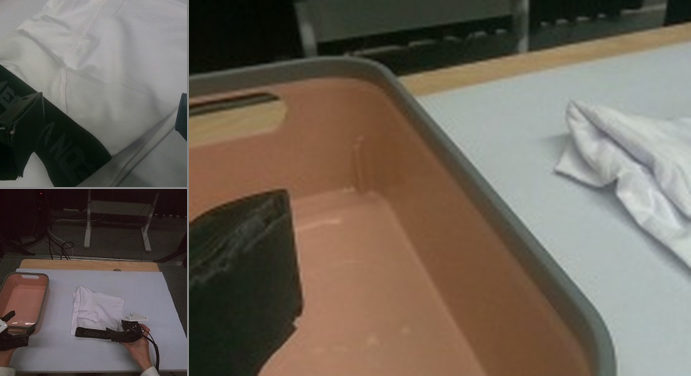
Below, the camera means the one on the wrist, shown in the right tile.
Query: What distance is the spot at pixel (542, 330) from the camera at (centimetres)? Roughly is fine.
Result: 17 centimetres
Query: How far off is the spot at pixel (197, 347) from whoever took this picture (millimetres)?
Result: 71 millimetres
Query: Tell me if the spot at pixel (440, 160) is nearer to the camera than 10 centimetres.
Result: Nope
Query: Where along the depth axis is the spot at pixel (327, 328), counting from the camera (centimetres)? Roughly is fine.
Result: 27 centimetres
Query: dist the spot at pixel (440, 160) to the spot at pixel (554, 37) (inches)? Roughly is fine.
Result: 93 inches
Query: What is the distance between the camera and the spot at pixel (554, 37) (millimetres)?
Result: 2431 millimetres
